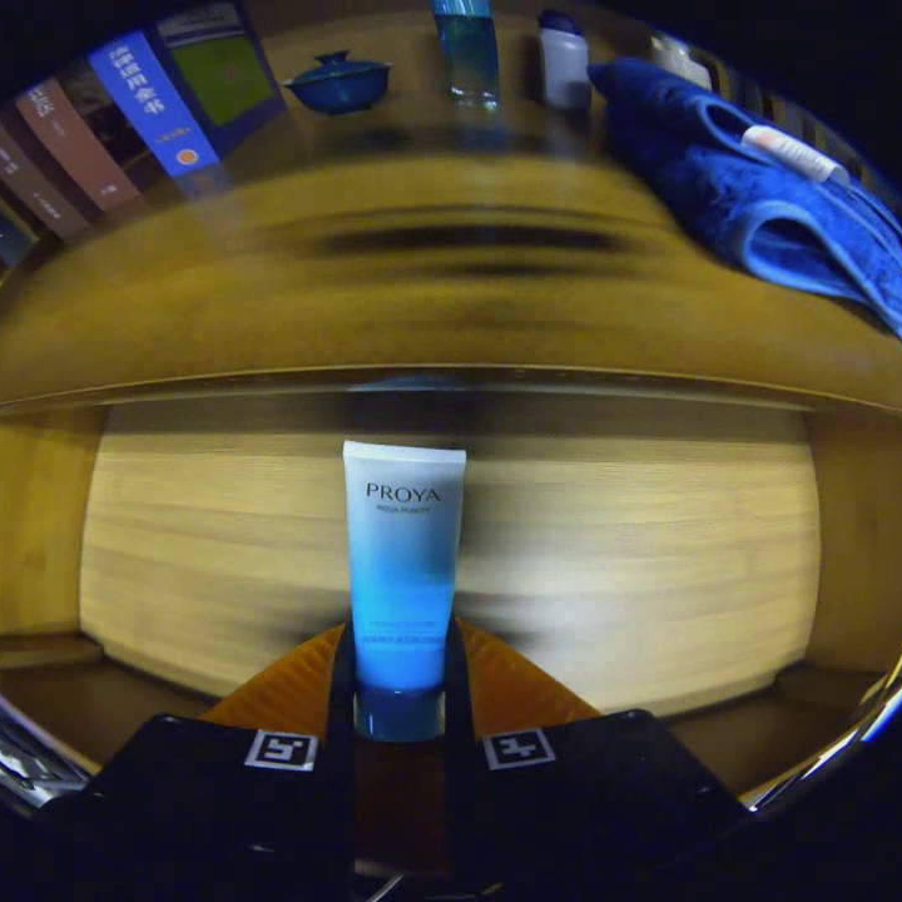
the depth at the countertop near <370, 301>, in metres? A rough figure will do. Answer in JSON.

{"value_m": 0.10}

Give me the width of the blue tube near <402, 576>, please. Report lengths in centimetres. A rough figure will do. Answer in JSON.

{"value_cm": 3}

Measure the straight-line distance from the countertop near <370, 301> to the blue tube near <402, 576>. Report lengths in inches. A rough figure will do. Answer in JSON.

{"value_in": 3}

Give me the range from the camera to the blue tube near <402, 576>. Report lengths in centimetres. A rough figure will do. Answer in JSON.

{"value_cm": 10}

